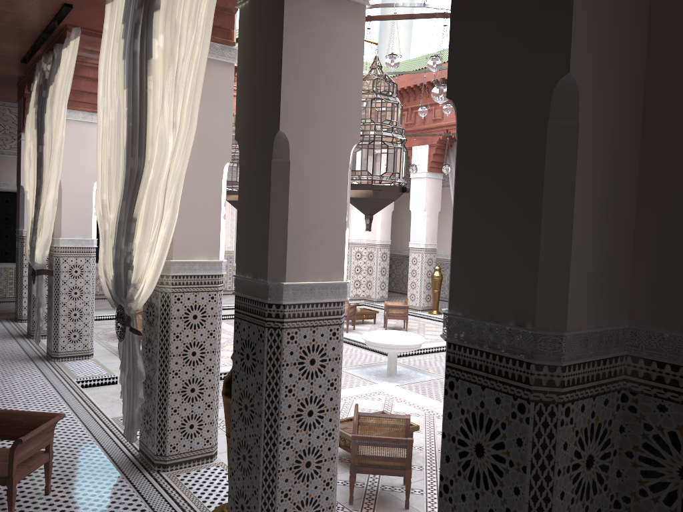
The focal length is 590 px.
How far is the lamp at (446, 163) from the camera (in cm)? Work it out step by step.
Endpoints: (447, 132), (446, 175)
True size ≈ 38.4 cm
Size in the image = √((447 − 446)² + (175 − 132)²) = 43 px
Depth = focal length × true size / size in the image = 590 × 38.4 / 43 = 526.9 cm
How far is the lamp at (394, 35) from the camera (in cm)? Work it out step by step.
Endpoints: (397, 20), (388, 68)
True size ≈ 26.7 cm
Size in the image = √((397 − 388)² + (68 − 20)²) = 49 px
Depth = focal length × true size / size in the image = 590 × 26.7 / 49 = 321.5 cm
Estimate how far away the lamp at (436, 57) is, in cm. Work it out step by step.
Endpoints: (438, 18), (432, 72)
True size ≈ 29.5 cm
Size in the image = √((438 − 432)² + (72 − 18)²) = 54 px
Depth = focal length × true size / size in the image = 590 × 29.5 / 54 = 322.3 cm
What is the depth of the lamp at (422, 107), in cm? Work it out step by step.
Endpoints: (424, 68), (424, 117)
True size ≈ 37.6 cm
Size in the image = 117 − 68 = 49 px
Depth = focal length × true size / size in the image = 590 × 37.6 / 49 = 452.7 cm
